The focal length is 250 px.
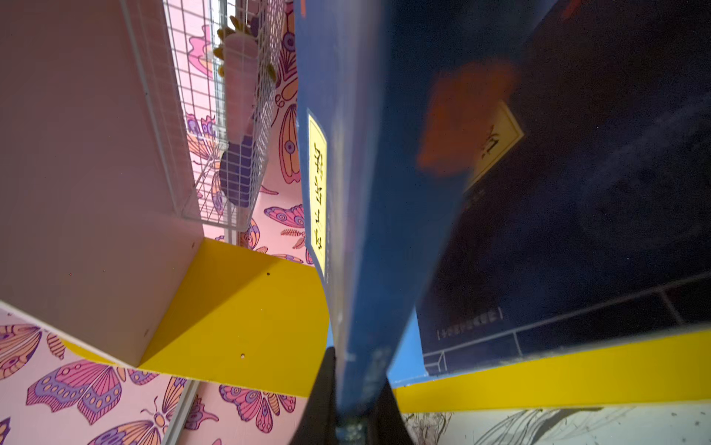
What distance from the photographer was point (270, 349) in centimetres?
39.5

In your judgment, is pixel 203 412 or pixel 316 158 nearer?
pixel 316 158

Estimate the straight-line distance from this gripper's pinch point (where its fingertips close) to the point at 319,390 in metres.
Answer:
0.025

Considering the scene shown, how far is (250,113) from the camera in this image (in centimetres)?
23.6

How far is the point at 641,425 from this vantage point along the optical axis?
16.7cm

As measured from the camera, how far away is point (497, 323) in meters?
0.117

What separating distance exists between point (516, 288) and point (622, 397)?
0.507 feet

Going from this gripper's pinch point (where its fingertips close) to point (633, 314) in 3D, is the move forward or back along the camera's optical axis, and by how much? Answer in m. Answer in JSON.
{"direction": "back", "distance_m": 0.019}

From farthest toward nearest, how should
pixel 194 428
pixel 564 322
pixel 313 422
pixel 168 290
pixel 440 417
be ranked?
1. pixel 194 428
2. pixel 168 290
3. pixel 440 417
4. pixel 564 322
5. pixel 313 422

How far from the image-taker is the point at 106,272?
0.221 meters

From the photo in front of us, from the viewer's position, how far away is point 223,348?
14.79 inches

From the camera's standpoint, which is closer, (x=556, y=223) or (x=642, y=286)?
(x=642, y=286)

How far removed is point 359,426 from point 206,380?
381mm

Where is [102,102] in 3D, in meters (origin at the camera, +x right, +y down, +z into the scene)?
(-0.167, -0.072, 0.169)

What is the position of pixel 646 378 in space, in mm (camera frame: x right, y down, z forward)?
(195, 99, 164)

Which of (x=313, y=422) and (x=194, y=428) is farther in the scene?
(x=194, y=428)

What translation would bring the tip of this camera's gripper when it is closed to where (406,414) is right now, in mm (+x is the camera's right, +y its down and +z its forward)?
(93, 246, 308)

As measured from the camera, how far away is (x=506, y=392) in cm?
24.8

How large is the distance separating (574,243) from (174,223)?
38.7 cm

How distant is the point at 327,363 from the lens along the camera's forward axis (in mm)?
82

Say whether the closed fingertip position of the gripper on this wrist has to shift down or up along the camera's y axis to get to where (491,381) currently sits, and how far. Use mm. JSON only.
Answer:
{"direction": "down", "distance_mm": 113}

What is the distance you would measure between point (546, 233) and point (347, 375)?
0.098 metres

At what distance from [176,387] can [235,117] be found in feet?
2.347

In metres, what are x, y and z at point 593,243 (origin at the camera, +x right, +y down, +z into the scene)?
(0.086, 0.009, 0.088)

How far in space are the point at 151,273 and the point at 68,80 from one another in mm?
221

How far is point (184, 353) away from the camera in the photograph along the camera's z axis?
1.171 ft

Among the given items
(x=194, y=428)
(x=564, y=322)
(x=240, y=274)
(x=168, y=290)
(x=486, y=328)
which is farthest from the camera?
(x=194, y=428)
